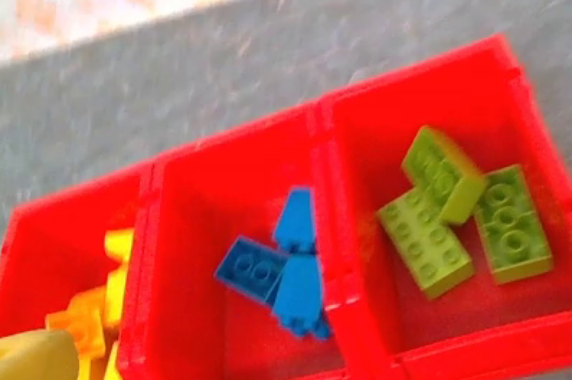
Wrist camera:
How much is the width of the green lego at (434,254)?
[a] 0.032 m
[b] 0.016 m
a
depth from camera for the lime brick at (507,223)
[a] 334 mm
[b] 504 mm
a
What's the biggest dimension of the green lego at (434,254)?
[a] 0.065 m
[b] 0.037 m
a
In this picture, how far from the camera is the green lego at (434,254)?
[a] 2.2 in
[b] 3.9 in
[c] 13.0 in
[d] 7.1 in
c
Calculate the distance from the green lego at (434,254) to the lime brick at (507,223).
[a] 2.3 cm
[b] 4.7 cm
b
